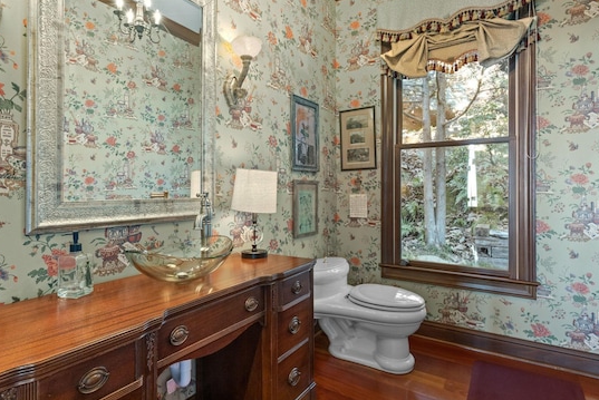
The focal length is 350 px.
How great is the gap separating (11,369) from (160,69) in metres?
1.29

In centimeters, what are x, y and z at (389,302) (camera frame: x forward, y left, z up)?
(221, -57, -64)

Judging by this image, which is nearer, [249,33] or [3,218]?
[3,218]

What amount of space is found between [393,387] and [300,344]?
0.82 m

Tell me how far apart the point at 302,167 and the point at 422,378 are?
62.7 inches

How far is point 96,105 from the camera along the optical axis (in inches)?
52.1

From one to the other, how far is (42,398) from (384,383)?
188 cm

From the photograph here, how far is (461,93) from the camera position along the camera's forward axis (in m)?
2.66

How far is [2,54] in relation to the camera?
1069 mm

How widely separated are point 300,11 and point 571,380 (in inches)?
121

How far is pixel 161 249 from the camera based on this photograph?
1552 millimetres

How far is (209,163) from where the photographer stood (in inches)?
70.4

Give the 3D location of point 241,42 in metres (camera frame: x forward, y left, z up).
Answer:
(1.87, 0.32, 0.86)

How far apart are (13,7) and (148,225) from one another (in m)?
0.90

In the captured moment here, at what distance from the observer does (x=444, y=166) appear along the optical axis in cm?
272

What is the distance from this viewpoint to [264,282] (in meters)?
1.43

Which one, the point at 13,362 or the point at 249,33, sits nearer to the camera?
the point at 13,362

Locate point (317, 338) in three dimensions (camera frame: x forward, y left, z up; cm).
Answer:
(274, -14, -108)

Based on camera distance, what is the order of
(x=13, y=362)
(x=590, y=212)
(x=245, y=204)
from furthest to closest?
(x=590, y=212), (x=245, y=204), (x=13, y=362)

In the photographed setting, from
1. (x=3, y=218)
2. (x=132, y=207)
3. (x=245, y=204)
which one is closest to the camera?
(x=3, y=218)

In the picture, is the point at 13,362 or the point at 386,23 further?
the point at 386,23

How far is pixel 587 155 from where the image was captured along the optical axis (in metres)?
2.25

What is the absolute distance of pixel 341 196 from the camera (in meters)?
3.08
